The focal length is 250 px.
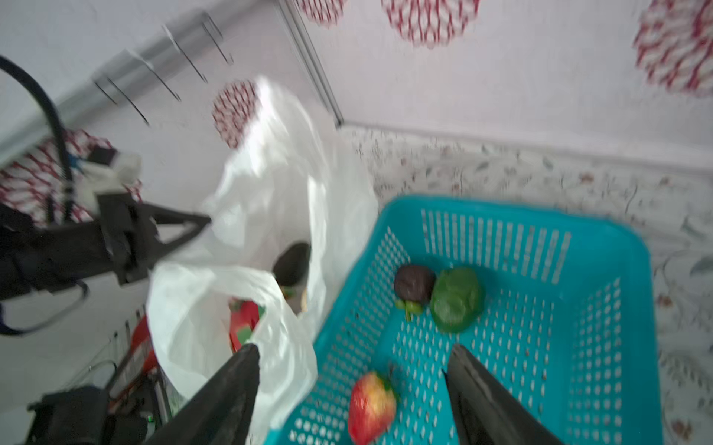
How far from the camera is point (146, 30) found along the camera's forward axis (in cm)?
48.3

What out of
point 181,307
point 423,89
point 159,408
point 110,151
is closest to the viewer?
point 181,307

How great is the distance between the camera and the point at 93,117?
475 millimetres

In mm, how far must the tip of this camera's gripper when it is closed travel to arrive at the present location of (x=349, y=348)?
236

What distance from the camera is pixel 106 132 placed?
49.3 centimetres

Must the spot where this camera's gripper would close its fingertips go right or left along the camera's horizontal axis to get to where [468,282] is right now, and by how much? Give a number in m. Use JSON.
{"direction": "right", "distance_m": 0.137}

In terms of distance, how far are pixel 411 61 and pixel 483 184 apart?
0.291 meters

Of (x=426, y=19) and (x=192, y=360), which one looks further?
(x=426, y=19)

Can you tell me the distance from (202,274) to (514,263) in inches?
14.03

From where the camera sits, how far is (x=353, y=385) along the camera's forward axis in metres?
0.315

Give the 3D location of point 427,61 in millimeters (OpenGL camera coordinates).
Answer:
(150, 298, -511)

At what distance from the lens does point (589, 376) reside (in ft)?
0.726

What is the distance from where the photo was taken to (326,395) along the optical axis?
281 millimetres

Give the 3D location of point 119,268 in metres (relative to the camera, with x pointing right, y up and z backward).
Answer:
(-0.232, -0.048, -0.246)

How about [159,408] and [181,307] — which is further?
[159,408]

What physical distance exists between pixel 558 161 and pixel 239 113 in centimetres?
69.8

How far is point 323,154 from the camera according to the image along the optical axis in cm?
23.7

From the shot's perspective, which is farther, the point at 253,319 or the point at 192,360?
the point at 253,319

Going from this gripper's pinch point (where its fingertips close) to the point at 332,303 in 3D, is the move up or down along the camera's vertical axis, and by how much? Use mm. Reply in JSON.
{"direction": "down", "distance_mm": 43}

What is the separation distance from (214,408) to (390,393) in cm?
26.6

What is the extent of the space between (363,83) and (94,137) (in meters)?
0.590

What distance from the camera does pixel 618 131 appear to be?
387 mm

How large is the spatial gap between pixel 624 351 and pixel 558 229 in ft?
0.367

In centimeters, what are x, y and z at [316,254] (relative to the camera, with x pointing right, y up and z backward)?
(-3.7, -3.5, -24.4)

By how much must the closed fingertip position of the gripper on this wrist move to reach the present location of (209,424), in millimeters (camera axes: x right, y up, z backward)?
(-36, 1, 31)

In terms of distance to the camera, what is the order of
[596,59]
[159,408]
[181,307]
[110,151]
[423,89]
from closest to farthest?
[181,307] → [110,151] → [596,59] → [159,408] → [423,89]

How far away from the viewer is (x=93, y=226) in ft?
0.790
